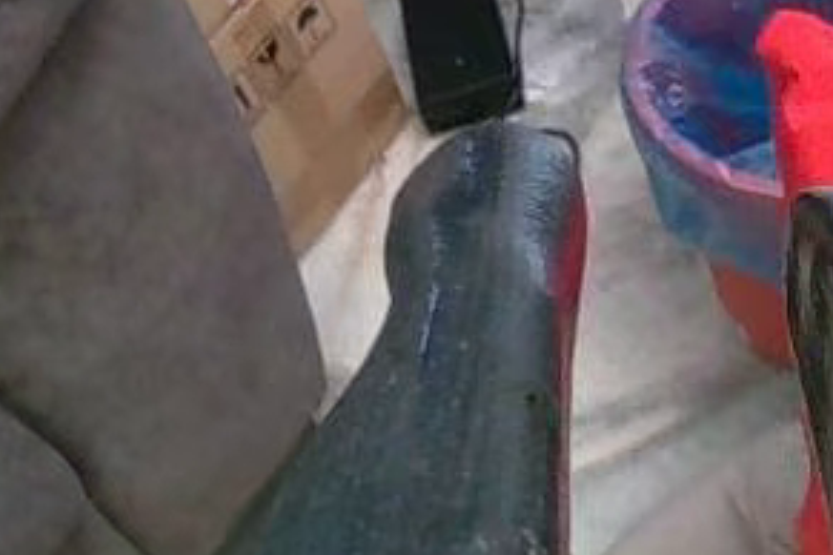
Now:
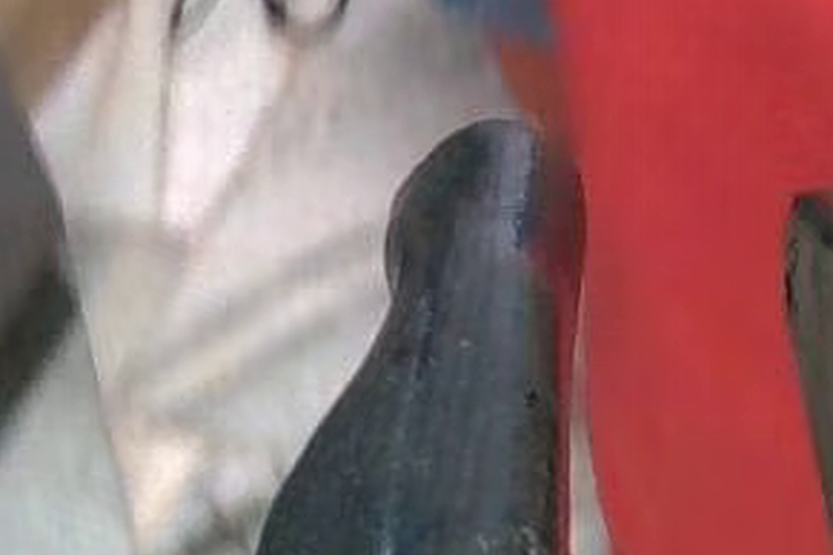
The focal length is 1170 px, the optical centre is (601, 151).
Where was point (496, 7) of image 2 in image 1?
[723, 249]
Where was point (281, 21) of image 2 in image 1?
hidden
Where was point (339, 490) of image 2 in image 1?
on the gripper
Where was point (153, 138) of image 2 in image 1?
hidden
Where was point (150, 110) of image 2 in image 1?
hidden
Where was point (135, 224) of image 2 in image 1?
hidden
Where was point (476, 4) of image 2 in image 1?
[705, 244]
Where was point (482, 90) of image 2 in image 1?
[694, 291]
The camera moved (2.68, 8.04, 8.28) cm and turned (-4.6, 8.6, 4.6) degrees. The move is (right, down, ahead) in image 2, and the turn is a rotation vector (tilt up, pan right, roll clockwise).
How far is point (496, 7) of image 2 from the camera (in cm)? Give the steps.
Same point in image 1: (723, 249)
Lens distortion: small
With the camera's turn undone = (723, 249) rotated by (4.6, -8.6, -4.6) degrees = (551, 152)
Disparity in y = 152 - 7 = 145 px
Pixels from centre = 152 - 151 = 1 px
Depth = (focal length * move down - pixels from centre * move ahead) / disparity = (1170 * 8.04 - 1 * 8.28) / 145 = (9406.8 - 8.28) / 145 = 9398.52 / 145 = 64.8 cm
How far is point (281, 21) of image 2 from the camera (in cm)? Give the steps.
Same point in image 1: hidden, so can't triangulate
Depth by eye ≈ 91.5 cm
